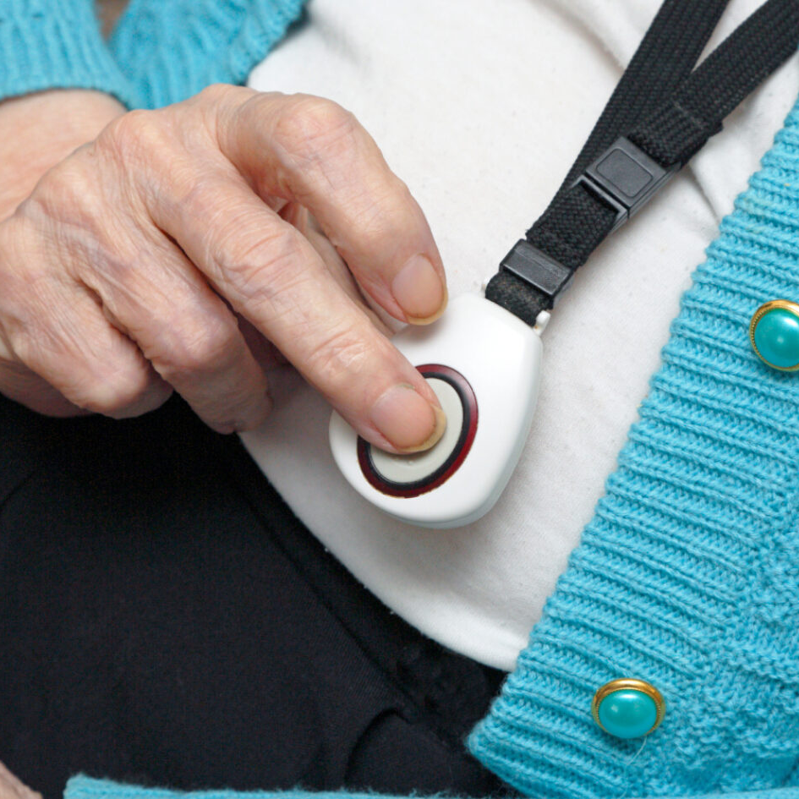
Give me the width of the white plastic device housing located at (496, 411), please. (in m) 0.04 meters
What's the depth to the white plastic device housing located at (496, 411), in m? 0.25 meters
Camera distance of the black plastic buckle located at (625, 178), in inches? 10 inches
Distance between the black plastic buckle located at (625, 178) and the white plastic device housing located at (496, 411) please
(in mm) 60 millimeters
